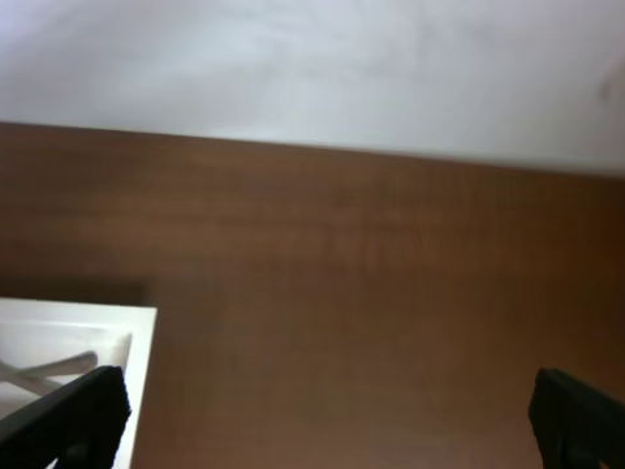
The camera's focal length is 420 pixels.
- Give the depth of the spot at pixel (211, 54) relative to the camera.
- 16 inches
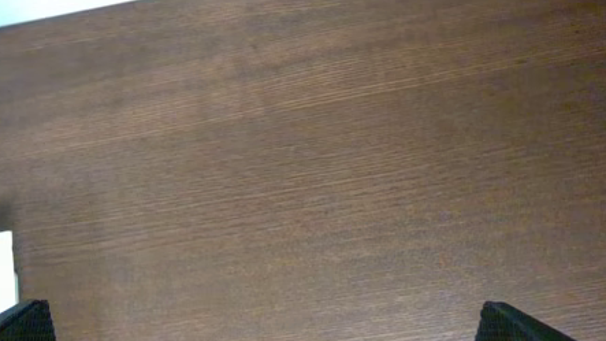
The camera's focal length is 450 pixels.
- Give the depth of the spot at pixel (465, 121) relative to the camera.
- 16 inches
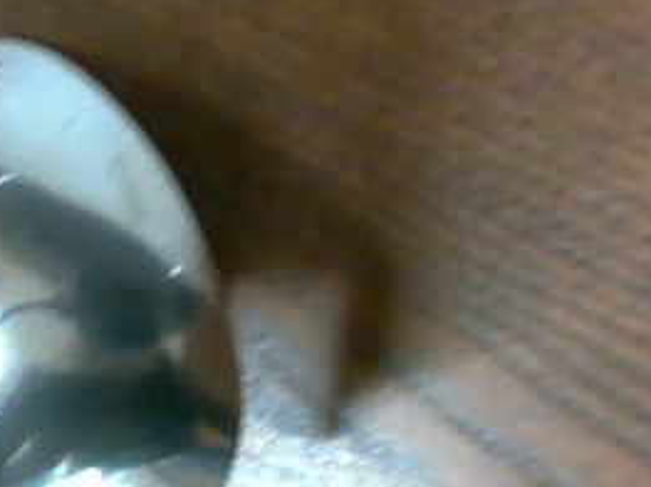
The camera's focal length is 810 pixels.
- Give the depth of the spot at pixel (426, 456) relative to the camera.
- 5 inches
